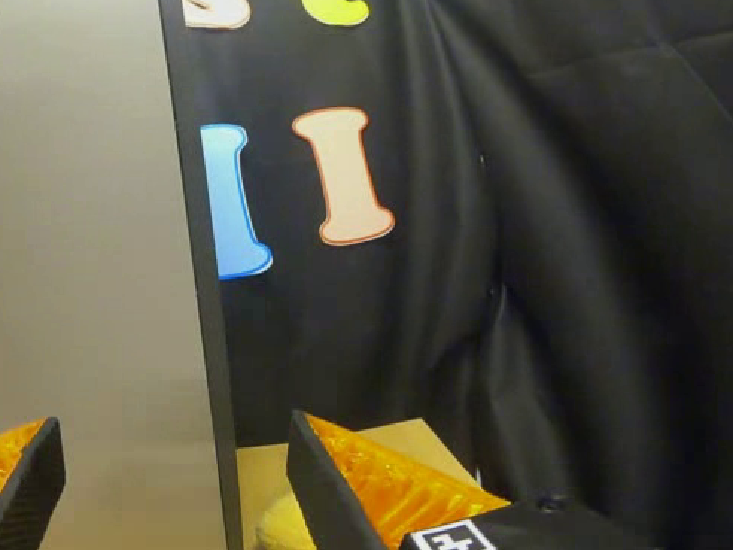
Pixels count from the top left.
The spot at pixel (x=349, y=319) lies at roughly 975 mm from the camera.
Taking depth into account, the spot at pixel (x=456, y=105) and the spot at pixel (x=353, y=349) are 635 mm apart.
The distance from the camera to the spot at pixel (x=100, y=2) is 229 mm.
